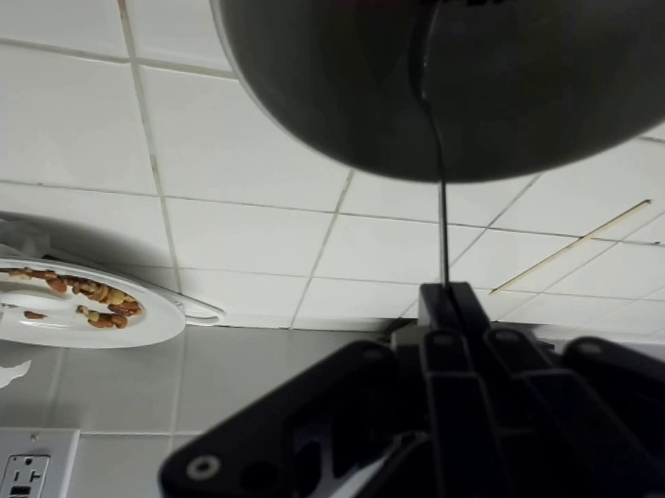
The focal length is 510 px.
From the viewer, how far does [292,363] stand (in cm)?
56.8

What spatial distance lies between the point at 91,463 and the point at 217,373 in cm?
13.9

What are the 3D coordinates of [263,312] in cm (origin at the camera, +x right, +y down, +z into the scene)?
(-7.2, 6.7, 53.6)

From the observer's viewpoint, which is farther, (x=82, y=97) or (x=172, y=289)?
(x=172, y=289)

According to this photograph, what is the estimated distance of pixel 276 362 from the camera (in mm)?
565

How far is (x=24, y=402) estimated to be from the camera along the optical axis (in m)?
0.502

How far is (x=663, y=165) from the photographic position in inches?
11.45

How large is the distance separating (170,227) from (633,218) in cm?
32.6

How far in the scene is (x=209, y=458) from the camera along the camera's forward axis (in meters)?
0.088

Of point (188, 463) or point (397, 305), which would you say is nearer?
point (188, 463)

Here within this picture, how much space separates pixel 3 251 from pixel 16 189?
0.165ft

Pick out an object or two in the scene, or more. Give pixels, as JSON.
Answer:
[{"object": "spoon", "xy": [442, 214]}]

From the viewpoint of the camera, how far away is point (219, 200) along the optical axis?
1.095 feet

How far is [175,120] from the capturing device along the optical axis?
0.866 feet

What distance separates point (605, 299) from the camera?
49.0 cm

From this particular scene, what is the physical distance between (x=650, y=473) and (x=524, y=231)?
31.1cm

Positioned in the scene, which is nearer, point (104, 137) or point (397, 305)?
point (104, 137)

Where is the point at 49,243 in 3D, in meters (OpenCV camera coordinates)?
(-0.204, -0.004, 0.378)
